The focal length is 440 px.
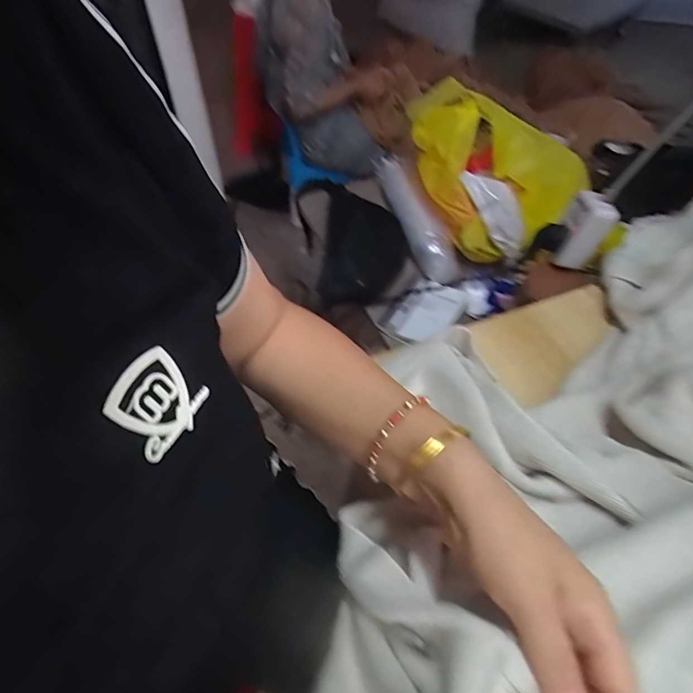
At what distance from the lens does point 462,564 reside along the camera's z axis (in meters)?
0.306

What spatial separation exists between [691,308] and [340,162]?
3.751ft

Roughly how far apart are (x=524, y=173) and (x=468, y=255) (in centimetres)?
17.5

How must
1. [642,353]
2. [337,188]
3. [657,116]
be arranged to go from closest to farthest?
[642,353], [337,188], [657,116]

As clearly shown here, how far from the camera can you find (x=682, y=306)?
0.436 m

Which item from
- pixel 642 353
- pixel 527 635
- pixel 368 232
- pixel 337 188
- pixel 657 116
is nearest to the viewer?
pixel 527 635

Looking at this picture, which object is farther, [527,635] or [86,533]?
[86,533]

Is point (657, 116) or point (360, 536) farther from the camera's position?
point (657, 116)

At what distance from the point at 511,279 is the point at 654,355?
1.110 feet

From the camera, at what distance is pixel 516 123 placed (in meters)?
0.702

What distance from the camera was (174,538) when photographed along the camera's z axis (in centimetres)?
48.1

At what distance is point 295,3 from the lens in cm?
105.5

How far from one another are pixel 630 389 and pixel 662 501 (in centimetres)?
11.0

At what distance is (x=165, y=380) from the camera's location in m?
0.181

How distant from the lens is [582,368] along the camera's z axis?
437mm

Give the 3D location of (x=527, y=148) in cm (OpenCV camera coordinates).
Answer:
(29.5, -32.3, 71.7)

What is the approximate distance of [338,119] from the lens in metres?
1.345

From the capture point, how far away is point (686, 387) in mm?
350

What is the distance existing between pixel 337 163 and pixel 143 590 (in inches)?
49.23

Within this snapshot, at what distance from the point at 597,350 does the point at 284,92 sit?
3.477 feet

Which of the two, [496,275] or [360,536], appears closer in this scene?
[360,536]

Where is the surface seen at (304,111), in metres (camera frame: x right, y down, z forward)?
(-0.116, -0.646, 1.210)

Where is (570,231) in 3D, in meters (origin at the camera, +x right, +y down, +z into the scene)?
(0.288, -0.148, 0.564)
